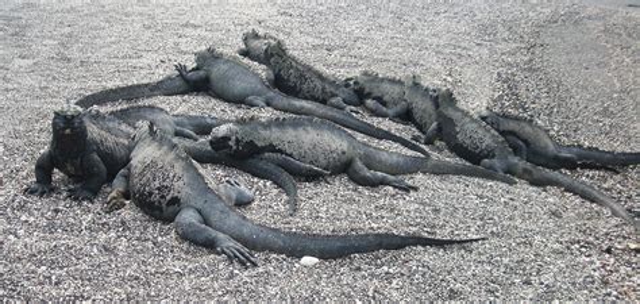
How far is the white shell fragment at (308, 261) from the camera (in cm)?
392.4
